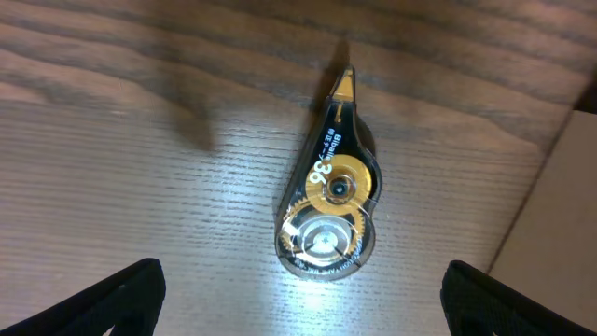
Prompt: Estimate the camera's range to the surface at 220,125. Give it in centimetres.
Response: Roughly 13.0 cm.

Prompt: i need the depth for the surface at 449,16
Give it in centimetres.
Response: Roughly 11.8 cm.

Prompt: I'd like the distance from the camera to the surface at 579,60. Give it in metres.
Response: Roughly 0.127 m.

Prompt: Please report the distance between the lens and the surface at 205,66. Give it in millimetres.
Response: Roughly 121 mm.

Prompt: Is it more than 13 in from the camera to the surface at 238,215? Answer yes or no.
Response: No.

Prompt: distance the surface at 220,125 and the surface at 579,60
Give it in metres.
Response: Roughly 0.155 m.

